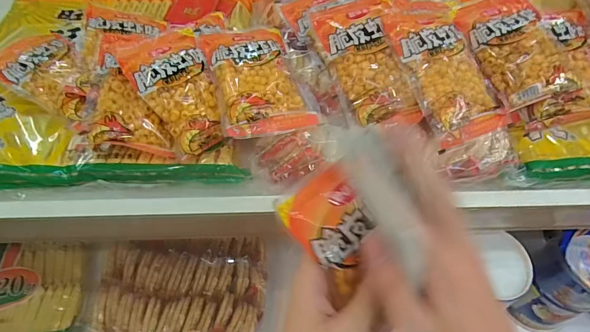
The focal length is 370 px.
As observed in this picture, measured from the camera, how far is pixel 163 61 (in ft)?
1.423

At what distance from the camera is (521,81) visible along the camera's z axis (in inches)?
16.91

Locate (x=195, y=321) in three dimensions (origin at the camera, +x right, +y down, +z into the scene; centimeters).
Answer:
(-15.2, 23.7, 56.8)

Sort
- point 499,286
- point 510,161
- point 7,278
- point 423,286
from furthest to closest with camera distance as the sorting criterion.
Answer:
point 7,278 → point 499,286 → point 510,161 → point 423,286

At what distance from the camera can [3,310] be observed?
608 mm

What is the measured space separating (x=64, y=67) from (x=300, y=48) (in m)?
0.300

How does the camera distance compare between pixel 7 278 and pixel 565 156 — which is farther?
pixel 7 278

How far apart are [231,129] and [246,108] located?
0.098 ft

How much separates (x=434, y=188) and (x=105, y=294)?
550 mm

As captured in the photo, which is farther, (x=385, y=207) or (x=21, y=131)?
(x=21, y=131)

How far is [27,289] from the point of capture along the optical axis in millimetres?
626

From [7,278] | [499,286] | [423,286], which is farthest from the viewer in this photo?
[7,278]

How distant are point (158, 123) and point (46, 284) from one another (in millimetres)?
415

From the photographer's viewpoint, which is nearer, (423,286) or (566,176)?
(423,286)

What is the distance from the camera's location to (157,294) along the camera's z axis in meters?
0.601

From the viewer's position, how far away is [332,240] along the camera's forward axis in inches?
10.33

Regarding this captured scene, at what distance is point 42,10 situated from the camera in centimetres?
56.4

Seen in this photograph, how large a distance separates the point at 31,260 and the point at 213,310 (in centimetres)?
34.8

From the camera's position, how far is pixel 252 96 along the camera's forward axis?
16.15 inches

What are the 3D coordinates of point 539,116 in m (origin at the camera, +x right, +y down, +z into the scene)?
(0.296, -0.060, 0.451)

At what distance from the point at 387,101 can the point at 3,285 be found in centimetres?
68.4

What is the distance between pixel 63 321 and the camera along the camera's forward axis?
603 millimetres

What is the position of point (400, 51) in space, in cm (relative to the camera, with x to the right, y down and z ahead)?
(12.0, -13.0, 42.5)
